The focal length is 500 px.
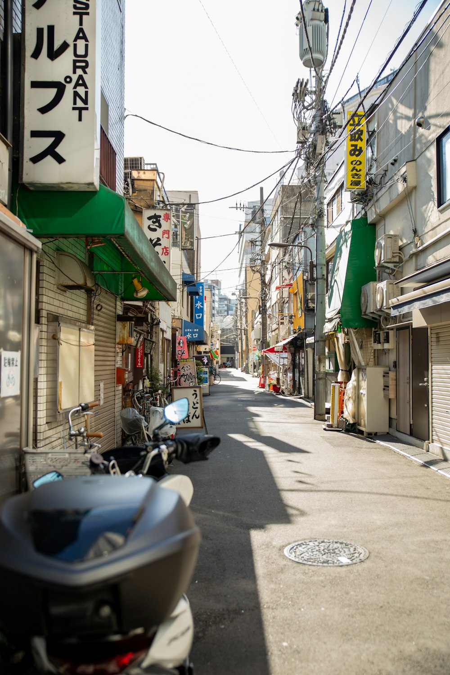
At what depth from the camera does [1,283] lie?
4.10m

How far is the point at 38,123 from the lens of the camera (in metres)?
5.36

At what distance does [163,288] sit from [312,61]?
8.32 meters

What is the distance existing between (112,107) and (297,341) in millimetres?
20268

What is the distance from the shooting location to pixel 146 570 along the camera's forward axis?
1.83 metres

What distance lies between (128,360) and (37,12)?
839 centimetres

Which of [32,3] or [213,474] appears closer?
[32,3]

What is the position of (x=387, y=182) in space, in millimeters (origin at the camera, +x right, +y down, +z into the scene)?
(4002, -3835, 12258)

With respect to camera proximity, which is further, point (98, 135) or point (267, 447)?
point (267, 447)

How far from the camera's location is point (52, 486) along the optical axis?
2.15 meters

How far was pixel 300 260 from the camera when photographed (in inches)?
1091

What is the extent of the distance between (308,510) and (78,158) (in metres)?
4.98

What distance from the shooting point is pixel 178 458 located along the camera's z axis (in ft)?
10.1

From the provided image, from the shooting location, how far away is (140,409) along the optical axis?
11875 mm

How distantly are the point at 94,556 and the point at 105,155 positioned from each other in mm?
9006

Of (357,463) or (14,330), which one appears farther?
(357,463)

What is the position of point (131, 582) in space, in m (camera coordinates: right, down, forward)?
(-0.34, 0.89, 1.81)

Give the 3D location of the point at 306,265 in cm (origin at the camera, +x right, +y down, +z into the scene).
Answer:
(428, -376, 2605)

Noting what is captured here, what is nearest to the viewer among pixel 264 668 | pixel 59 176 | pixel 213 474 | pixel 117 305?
pixel 264 668

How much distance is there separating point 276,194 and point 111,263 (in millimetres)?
30826

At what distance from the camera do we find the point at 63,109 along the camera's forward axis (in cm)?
539

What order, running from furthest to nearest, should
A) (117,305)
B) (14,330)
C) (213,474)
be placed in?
(117,305) > (213,474) > (14,330)

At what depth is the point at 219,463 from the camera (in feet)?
31.0
